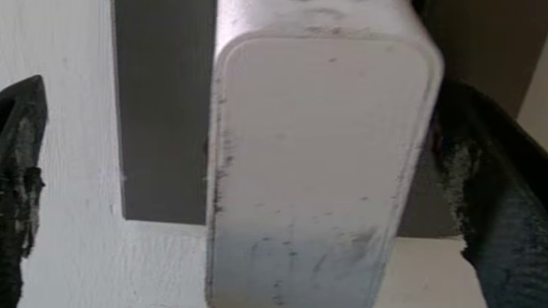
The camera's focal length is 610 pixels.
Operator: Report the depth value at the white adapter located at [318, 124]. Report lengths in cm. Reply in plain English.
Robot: Looks like 8.6 cm.
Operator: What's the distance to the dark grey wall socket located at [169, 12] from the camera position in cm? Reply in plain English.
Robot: Around 12.2 cm.
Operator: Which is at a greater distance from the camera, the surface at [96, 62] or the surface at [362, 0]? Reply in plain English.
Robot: The surface at [96, 62] is more distant.
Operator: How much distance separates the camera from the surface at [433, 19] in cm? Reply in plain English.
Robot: Around 12.8 cm.
